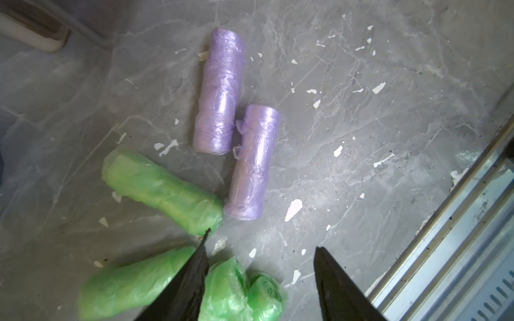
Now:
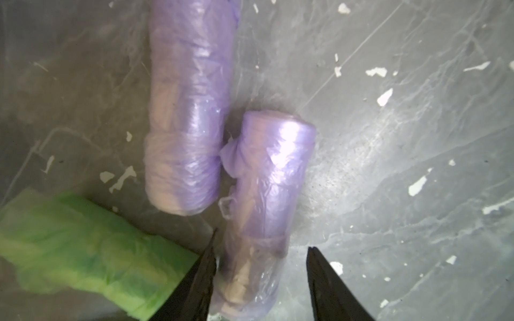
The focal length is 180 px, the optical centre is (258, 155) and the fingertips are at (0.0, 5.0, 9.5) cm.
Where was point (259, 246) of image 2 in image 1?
[254, 169]
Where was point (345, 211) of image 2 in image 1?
[301, 166]
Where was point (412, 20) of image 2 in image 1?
[326, 68]
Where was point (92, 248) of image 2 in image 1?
[156, 182]
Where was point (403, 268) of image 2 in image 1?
[337, 202]
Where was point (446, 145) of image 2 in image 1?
[349, 128]
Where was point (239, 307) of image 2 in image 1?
[242, 209]
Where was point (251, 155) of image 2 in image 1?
[250, 123]
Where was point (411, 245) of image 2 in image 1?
[339, 187]
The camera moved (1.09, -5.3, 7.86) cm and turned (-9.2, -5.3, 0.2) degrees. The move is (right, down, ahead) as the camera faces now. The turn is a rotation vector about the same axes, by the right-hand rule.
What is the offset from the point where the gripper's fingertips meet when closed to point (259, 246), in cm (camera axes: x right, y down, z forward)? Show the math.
Same point in image 1: (254, 169)
Lens distortion: small
Corrected for the turn = (254, 169) rotated by (9.2, 5.3, -0.2) degrees = (271, 140)
Disparity in y = 140 − 246 = -106 px
Pixels from centre = 140 − 155 = -15 px
Depth = (focal length × move down − pixels from centre × move ahead) / disparity = (180 × (-5.3) − (-15) × 7.86) / (-106) = (-954 − (-117.9)) / (-106) = -836.1 / (-106) = 7.9 cm
Right of the camera ≈ 0.1 cm
Down from the camera ≈ 3.8 cm
Offset = (right, down, depth) − fingertips = (0.1, 3.8, 7.9) − (0.0, 5.0, 9.5) = (0.1, -1.2, -1.6) cm
Between the fingers? no
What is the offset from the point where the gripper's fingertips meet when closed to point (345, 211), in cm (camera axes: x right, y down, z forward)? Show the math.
Same point in image 1: (301, 166)
Lens distortion: small
Corrected for the turn = (301, 166) rotated by (9.2, 5.3, -0.2) degrees = (319, 137)
Disparity in y = 137 − 211 = -74 px
Pixels from centre = 137 − 155 = -18 px
Depth = (focal length × move down − pixels from centre × move ahead) / disparity = (180 × (-5.3) − (-18) × 7.86) / (-74) = (-954 − (-141.48)) / (-74) = -812.52 / (-74) = 11.0 cm
Right of the camera ≈ 5.3 cm
Down from the camera ≈ 3.2 cm
Offset = (right, down, depth) − fingertips = (5.3, 3.2, 11.0) − (0.0, 5.0, 9.5) = (5.3, -1.8, 1.5) cm
Between the fingers? no
